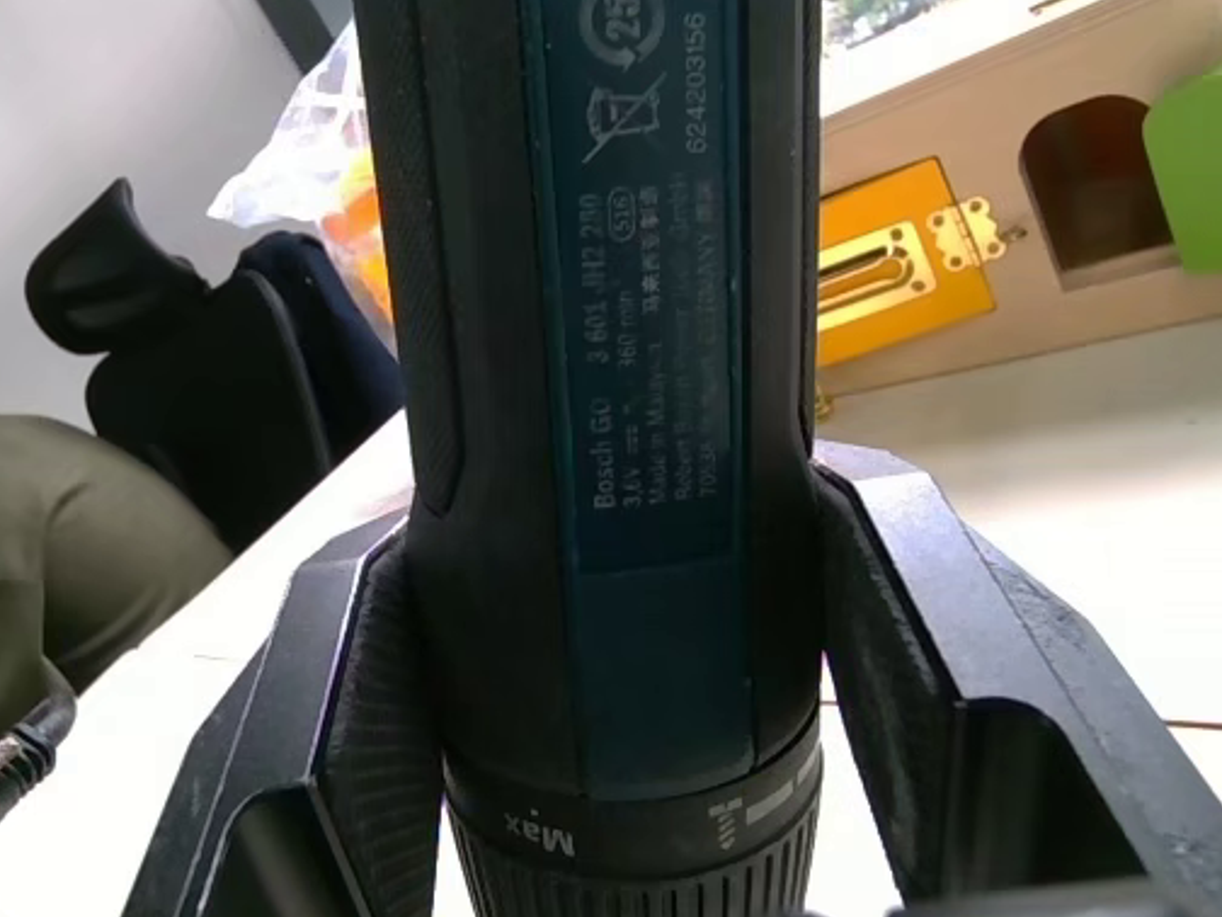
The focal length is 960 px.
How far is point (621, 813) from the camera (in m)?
0.080
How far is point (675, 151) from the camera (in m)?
0.063
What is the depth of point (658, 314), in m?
0.066
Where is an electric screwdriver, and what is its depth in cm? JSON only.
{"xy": [587, 52], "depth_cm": 6.1}
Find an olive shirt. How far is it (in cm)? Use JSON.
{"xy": [23, 547], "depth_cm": 82.2}
